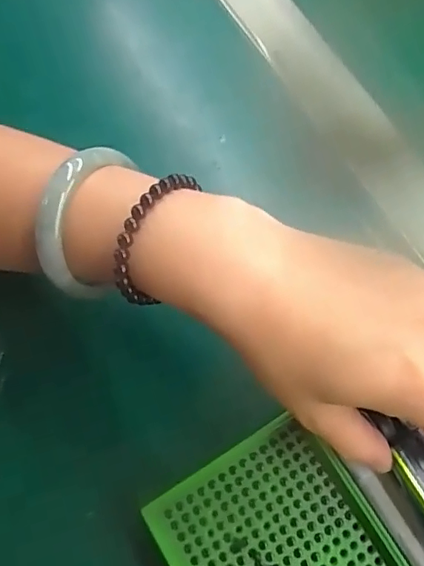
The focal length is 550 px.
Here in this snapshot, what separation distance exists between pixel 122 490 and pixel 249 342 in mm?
131

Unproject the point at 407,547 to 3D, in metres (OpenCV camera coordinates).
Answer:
(0.088, 0.118, 0.236)

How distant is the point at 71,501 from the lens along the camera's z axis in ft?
0.920

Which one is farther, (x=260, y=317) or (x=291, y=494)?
(x=291, y=494)

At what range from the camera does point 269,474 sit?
26.8 centimetres

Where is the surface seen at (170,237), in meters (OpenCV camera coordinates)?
(-0.015, -0.016, 0.207)

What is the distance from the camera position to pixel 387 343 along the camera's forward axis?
188 millimetres

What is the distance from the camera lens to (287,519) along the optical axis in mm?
261

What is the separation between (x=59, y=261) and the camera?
0.224 metres

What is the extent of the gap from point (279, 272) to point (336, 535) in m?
0.145

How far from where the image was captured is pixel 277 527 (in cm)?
26.0

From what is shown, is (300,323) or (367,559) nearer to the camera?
(300,323)

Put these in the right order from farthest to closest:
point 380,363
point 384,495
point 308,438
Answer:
point 308,438 → point 384,495 → point 380,363

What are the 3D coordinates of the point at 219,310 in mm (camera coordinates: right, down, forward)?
(4, 10, 200)

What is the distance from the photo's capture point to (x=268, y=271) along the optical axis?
0.194 metres

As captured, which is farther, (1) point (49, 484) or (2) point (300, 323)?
(1) point (49, 484)

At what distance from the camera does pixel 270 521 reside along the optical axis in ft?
0.857

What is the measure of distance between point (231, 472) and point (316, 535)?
0.164 ft

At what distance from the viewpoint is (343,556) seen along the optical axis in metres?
0.255

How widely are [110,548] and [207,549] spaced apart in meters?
0.050

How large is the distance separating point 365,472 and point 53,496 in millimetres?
155

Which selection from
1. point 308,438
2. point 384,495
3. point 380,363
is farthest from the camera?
point 308,438

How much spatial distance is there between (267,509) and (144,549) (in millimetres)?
63
